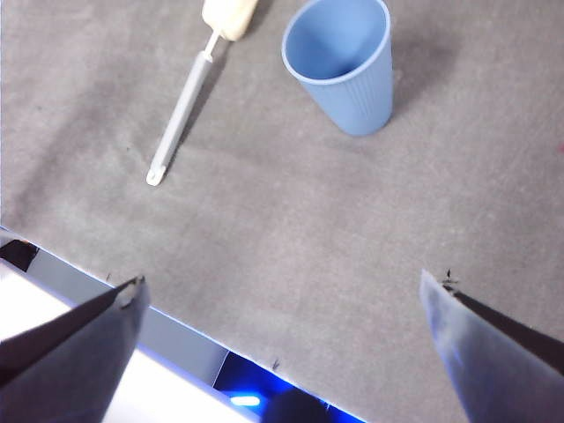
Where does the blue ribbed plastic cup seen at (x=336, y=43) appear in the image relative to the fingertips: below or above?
Above
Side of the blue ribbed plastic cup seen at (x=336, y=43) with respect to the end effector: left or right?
Right
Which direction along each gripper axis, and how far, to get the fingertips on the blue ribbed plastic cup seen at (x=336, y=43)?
Right by 42 millimeters / up by 82 millimeters / forward by 261 millimeters
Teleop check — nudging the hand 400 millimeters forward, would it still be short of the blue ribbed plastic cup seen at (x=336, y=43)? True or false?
False
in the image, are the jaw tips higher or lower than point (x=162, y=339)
Higher
